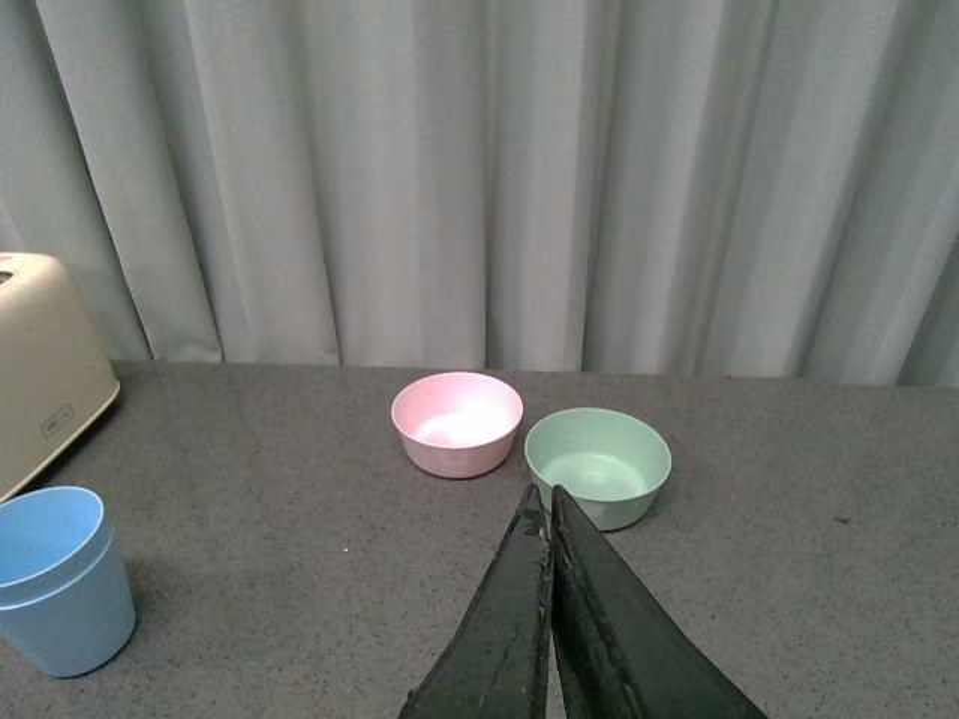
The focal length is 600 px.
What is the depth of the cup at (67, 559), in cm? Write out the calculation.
Real size ≈ 11.4 cm
Opposite edges: (67, 487), (67, 676)
Size in the image = 676 − 487 = 189 px
Depth = focal length × real size / size in the image = 600 × 11.4 / 189 = 36.2 cm
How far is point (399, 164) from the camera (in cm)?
57.7
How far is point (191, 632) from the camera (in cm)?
39.6
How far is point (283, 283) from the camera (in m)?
0.644
